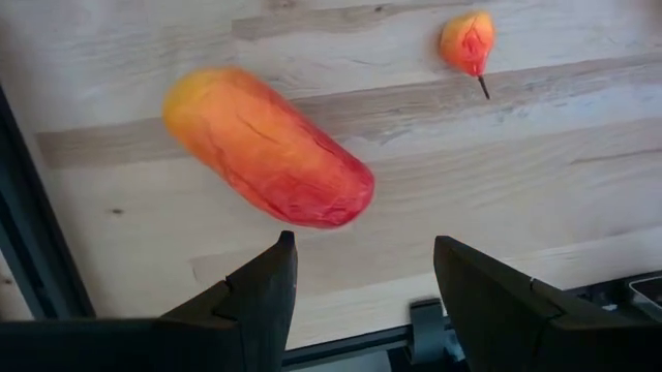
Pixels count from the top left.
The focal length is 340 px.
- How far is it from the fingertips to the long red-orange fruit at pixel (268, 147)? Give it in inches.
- Approximately 2.7in.
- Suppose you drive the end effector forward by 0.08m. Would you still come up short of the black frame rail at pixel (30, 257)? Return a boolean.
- False
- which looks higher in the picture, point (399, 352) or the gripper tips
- The gripper tips.
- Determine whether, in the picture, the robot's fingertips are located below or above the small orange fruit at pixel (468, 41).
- Below.
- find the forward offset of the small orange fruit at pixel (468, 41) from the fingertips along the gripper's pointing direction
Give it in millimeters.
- Approximately 103mm.
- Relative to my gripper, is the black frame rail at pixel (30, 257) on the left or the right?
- Left.
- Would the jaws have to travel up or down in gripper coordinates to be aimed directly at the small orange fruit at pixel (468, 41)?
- Up.
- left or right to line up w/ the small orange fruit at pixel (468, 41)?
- Right.
